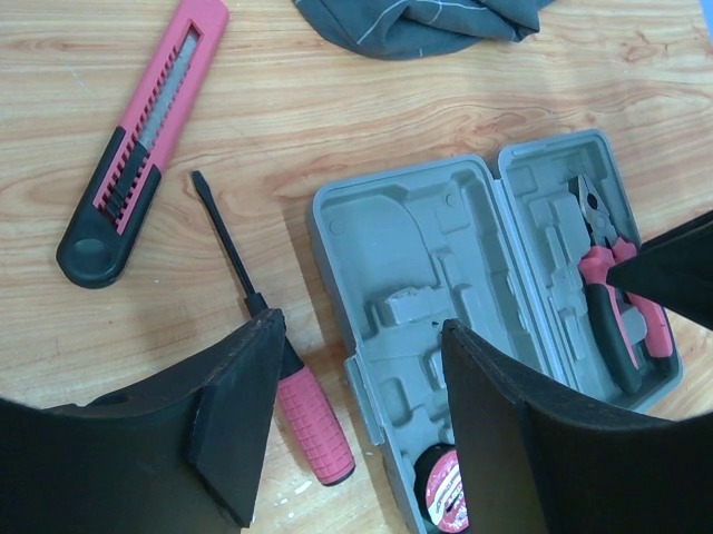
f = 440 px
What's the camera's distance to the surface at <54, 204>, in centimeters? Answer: 18.3 cm
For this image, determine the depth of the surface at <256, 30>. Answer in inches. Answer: 9.3 in
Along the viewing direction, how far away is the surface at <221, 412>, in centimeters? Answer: 8.6 cm
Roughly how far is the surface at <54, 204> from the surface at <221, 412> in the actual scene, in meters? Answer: 0.153 m
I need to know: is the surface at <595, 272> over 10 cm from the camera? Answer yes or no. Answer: yes
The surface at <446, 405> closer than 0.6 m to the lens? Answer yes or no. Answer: yes
